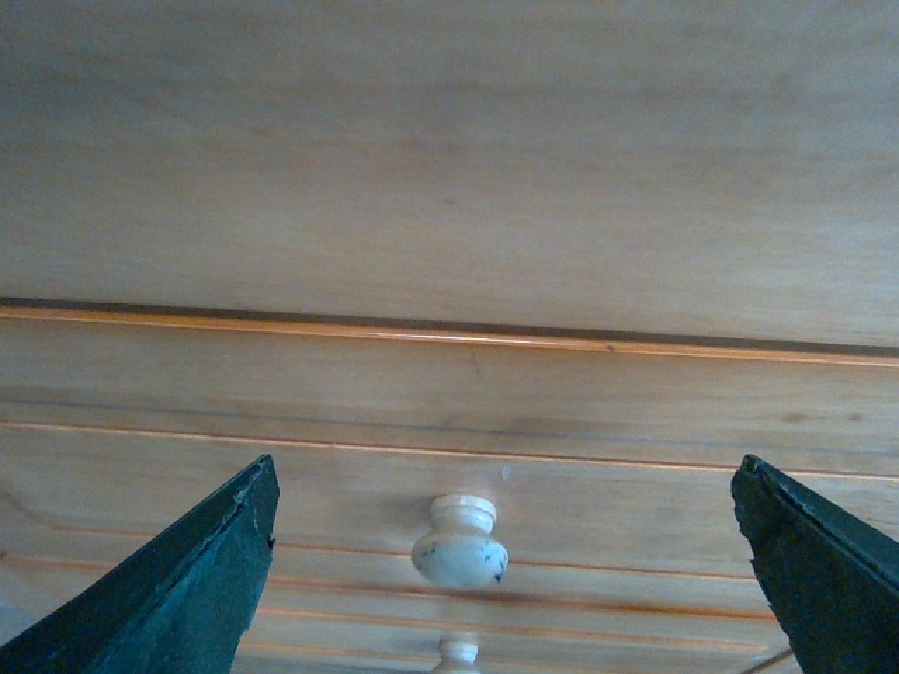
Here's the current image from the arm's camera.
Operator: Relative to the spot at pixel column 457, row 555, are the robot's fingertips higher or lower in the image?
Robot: higher
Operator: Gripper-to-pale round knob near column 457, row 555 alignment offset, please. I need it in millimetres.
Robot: left: 6 / down: 48
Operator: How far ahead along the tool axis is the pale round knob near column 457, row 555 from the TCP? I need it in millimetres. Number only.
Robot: 21
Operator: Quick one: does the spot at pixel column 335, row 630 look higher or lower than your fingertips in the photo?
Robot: lower
